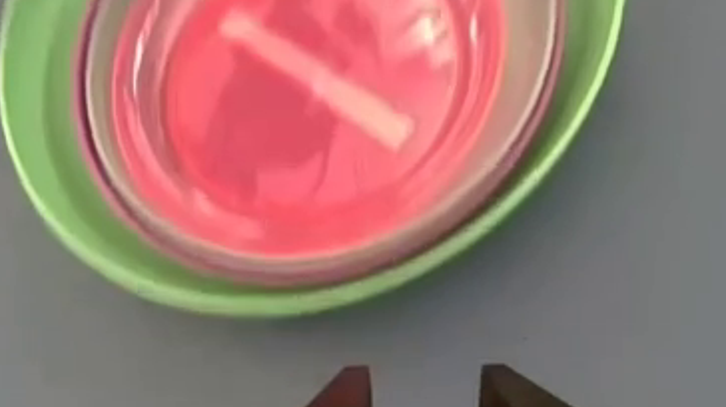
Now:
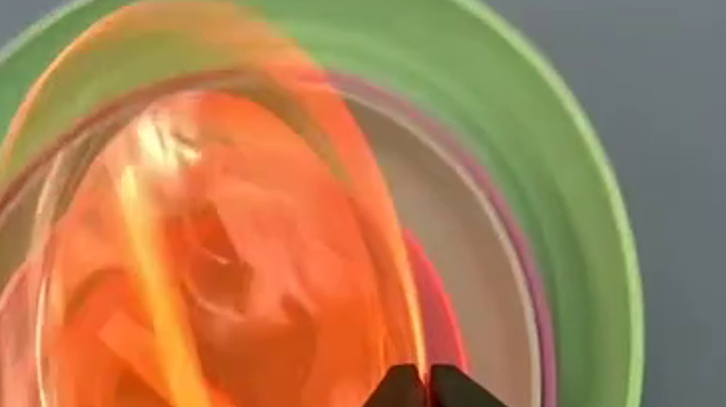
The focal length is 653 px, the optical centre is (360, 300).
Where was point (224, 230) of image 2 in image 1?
out of view
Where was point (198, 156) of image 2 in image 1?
out of view
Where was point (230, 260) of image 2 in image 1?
out of view
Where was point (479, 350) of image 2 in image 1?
[509, 18]
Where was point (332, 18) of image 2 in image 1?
out of view
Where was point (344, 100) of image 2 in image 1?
out of view
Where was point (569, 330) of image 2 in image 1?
out of view
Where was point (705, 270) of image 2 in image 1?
out of view
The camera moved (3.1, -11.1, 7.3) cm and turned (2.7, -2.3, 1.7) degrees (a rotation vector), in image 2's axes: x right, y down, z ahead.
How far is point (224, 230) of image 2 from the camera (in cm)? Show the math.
In image 1: out of view, so can't triangulate
Depth by eye: about 17.3 cm
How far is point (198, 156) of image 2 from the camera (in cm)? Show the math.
In image 1: out of view, so can't triangulate
Depth by eye: about 17.6 cm
